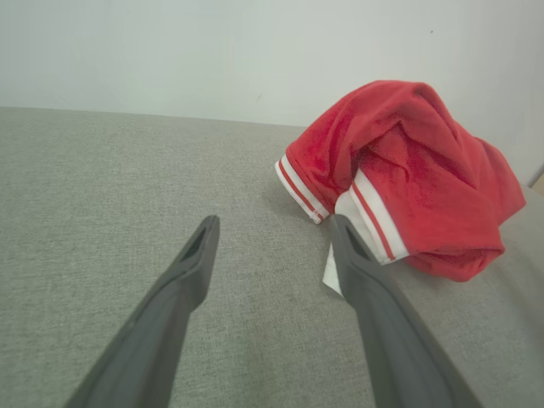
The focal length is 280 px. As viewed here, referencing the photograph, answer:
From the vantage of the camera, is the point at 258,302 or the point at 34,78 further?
the point at 34,78

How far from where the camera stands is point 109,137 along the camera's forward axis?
0.297m

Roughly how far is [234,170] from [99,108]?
1.269 feet

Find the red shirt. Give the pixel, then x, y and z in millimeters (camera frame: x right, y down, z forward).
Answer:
(417, 169), at (103, -24, 192)

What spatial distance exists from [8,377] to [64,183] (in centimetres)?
14.9

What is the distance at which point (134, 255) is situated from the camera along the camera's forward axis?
18.1 cm

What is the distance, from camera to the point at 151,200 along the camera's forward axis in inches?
8.78

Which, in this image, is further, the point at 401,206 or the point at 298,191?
the point at 298,191

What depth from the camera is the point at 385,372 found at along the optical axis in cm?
6.1

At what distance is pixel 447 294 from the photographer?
217 millimetres

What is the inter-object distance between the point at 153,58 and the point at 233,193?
39.1 cm

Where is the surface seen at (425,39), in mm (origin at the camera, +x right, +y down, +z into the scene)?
(354, -379, 633)

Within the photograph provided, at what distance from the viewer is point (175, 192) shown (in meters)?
0.238

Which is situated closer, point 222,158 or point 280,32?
point 222,158

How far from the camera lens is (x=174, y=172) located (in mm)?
262

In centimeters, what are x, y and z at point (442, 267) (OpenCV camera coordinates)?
(12.9, 4.8, 20.3)

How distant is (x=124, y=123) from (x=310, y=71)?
0.413m

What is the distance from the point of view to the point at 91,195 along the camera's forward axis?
0.704 feet
